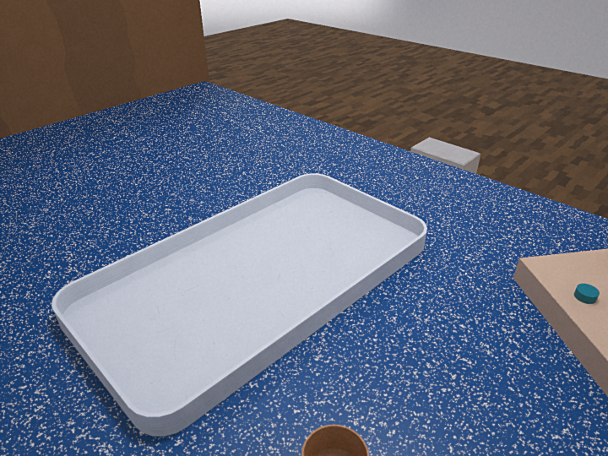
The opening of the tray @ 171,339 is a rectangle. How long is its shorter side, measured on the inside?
179 mm

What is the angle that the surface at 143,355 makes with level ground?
0°

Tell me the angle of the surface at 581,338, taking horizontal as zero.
89°

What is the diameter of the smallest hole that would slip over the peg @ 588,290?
18 mm

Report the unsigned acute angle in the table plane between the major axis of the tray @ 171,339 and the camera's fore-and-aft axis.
46°

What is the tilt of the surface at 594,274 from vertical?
90°

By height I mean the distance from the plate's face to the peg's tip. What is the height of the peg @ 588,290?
8 mm

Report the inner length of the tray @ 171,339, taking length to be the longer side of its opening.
336 mm

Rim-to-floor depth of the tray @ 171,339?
20 mm

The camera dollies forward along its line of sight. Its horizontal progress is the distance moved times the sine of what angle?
56°

